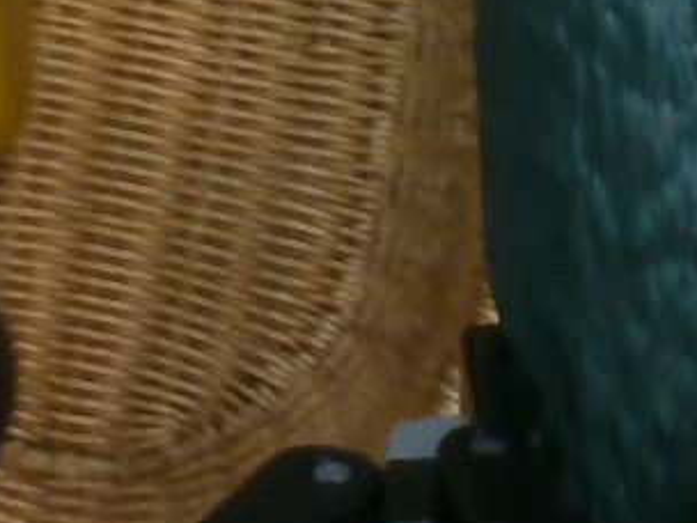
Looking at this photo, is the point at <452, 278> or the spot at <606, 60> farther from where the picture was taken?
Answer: point at <452, 278>
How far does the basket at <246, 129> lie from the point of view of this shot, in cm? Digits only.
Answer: 42.3
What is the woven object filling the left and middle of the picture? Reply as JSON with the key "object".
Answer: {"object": "wicker basket"}
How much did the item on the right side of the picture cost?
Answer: The photo can't show what it cost, so I can't tell.
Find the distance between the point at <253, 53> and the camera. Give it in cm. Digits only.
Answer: 42.5
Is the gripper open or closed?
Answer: Can't tell for sure from this view
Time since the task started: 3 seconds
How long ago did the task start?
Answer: 3 seconds ago
